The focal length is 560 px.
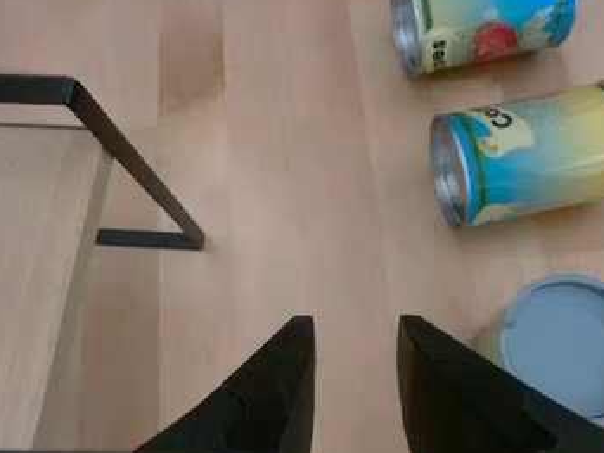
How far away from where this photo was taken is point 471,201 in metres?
0.30

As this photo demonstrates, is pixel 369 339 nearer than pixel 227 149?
Yes

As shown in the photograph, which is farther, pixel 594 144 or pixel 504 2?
pixel 504 2

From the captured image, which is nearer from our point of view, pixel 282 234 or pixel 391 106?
pixel 282 234

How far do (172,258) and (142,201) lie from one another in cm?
4.7

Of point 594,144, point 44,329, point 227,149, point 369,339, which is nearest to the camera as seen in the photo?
point 44,329

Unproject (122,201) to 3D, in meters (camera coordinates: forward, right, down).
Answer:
(0.374, -0.120, -0.017)

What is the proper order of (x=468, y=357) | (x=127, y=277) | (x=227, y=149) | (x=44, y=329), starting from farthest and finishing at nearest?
1. (x=227, y=149)
2. (x=127, y=277)
3. (x=44, y=329)
4. (x=468, y=357)

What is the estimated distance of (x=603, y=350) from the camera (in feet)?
0.79

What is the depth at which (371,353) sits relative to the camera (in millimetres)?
325

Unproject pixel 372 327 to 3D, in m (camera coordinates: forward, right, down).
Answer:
(0.331, 0.042, 0.060)

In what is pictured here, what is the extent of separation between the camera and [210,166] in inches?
14.90

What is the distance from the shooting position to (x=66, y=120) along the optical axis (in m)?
0.40

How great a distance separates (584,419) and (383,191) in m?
0.30

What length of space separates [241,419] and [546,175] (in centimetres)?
27.4

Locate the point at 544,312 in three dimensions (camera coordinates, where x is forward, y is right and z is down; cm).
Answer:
(24.8, 10.8, 3.8)

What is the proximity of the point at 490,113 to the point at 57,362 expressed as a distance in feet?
0.80

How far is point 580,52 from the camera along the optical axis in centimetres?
38.7

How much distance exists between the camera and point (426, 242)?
1.139ft

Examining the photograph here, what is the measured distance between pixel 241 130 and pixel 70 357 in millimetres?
224

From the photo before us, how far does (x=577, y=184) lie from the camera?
302mm

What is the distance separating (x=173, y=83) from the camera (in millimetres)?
406

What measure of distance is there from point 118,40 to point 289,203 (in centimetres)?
19.0
